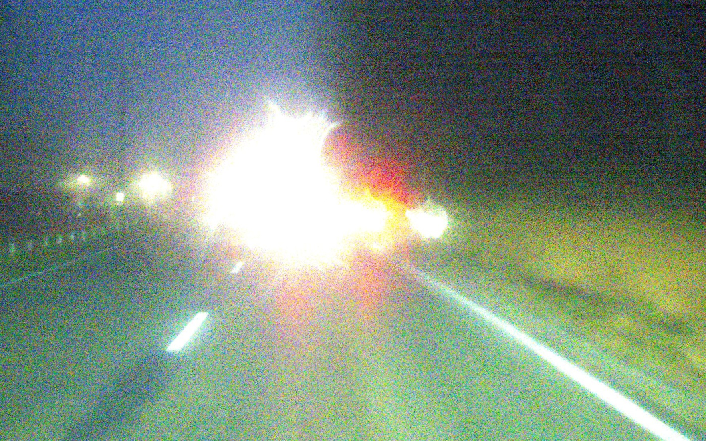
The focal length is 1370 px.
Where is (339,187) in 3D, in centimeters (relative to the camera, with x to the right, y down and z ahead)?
(-28, -71, 2994)

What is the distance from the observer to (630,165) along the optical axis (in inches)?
1188

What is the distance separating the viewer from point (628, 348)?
40.9 feet

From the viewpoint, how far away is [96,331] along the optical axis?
1615 cm

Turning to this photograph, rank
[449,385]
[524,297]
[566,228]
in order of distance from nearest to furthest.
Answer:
[449,385] < [524,297] < [566,228]

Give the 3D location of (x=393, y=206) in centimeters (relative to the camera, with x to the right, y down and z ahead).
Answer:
(89, -31, 3009)

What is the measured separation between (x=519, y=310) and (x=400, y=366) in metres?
5.18

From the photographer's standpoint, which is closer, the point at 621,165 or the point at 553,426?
the point at 553,426

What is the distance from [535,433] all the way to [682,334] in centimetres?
530

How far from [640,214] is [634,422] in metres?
14.6

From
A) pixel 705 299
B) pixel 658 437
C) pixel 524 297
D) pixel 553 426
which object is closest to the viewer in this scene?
pixel 658 437

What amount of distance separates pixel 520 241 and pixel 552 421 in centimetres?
2035

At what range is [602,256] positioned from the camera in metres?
22.0

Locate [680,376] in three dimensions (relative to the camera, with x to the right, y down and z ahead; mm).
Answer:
(2527, 1195, 10596)

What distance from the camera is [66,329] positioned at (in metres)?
16.2

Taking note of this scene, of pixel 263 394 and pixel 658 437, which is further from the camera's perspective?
pixel 263 394

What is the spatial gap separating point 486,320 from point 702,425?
865 cm

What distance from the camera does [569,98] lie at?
119 feet

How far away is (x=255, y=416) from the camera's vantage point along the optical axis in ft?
32.4

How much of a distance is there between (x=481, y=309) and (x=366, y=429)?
29.7 feet

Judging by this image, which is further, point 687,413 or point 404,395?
point 404,395

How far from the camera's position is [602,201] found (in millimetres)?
30604

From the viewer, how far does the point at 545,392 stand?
11148 millimetres
